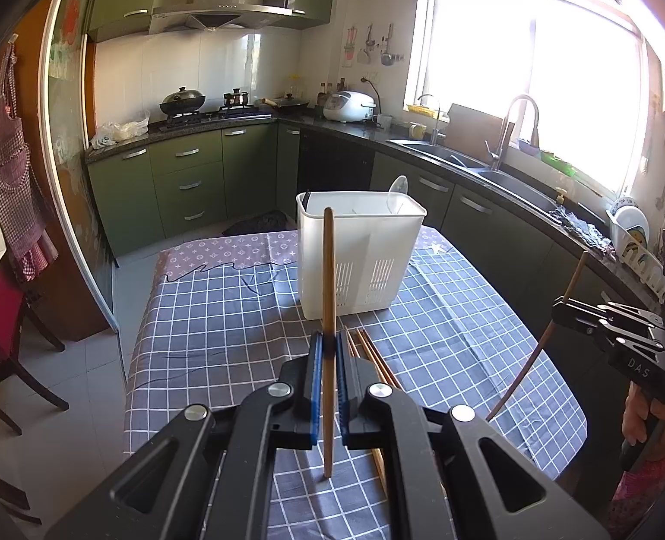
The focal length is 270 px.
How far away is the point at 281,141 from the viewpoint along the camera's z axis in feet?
5.33

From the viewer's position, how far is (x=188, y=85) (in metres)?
1.40

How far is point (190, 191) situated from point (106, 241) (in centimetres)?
68.3

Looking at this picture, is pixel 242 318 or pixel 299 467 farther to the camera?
pixel 242 318

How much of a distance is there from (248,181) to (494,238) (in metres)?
1.56

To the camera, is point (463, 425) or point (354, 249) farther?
point (354, 249)

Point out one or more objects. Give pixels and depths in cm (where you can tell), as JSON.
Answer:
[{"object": "red chair", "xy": [5, 336]}, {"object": "sink", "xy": [476, 165]}, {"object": "wooden chopstick", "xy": [328, 272], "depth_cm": 12.8}, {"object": "white slotted utensil holder", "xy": [359, 259], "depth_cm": 30.3}]

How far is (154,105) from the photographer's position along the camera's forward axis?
4.344 feet

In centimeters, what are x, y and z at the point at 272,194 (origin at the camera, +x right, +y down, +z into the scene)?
(-44.9, -57.2, 191.8)

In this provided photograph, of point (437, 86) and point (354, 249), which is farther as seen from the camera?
point (437, 86)

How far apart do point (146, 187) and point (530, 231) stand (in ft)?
6.16

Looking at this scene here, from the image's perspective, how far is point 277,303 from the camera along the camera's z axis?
36.9 cm

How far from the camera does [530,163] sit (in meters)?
0.97

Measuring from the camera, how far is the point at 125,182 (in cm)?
114.6

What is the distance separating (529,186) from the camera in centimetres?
97.4

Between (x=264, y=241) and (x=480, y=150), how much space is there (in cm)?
120.6

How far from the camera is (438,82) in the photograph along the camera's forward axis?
49.51 inches

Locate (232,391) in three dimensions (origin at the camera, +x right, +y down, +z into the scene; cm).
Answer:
(-11.0, 13.5, 25.7)
